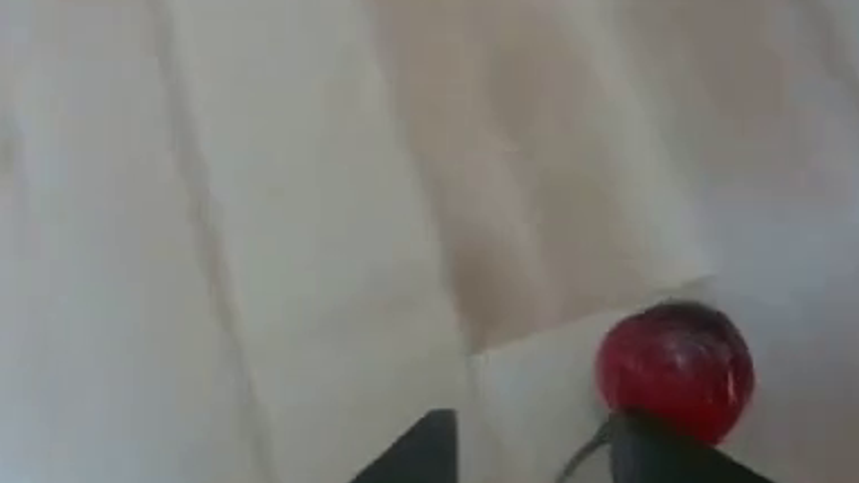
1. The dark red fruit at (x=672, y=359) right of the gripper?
yes
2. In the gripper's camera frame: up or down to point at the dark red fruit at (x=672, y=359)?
Up.
